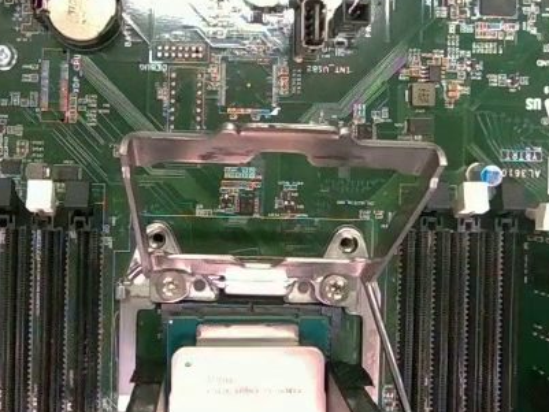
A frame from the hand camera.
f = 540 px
Question: i need the depth for the spot at column 201, row 325
[inches] A rough figure will do. Answer in a sentence.
Answer: Seen from the camera, the spot at column 201, row 325 lies at a depth of 6 inches.

Question: What's the range from the camera to the spot at column 444, row 62 (inches)? A rough figure will do. Answer in a sentence.
Answer: The spot at column 444, row 62 sits 7 inches from the camera.

Question: From where this photo was taken, how far away is the spot at column 200, row 199 (inches)? A rough figure will do. Answer in a sentence.
Answer: Looking through the camera, the spot at column 200, row 199 is about 6 inches away.

Question: how far away is the spot at column 225, row 312 from the camera in this shot
[inches] A rough figure will do. Answer in a sentence.
Answer: In this image, the depth of the spot at column 225, row 312 is roughly 6 inches.

Question: What's the depth of the spot at column 503, row 248 in this frame (inches)? A rough figure will do. Answer in a sentence.
Answer: The distance between the lens and the spot at column 503, row 248 is 7 inches.

Question: Find the distance between the spot at column 97, row 182 and the camera. [inches] A rough figure will do. Answer in a sentence.
Answer: The camera is separated from the spot at column 97, row 182 by 6 inches.

Question: Quick check: how far is the spot at column 200, row 199 from the spot at column 219, row 359 (inches)? A rough figure will do. Answer in a sentence.
Answer: A straight line from the spot at column 200, row 199 to the spot at column 219, row 359 would be 2 inches long.

